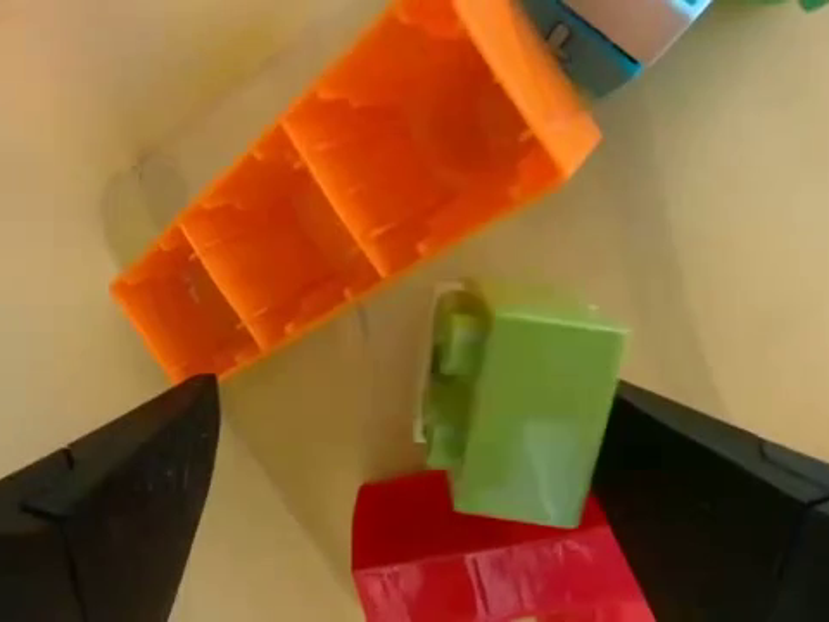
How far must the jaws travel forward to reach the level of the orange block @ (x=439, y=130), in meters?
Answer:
0.005 meters
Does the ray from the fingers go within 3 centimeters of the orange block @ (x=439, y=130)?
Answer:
no
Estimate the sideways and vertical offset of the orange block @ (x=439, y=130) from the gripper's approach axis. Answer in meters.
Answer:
right: 0.004 meters, up: 0.050 meters
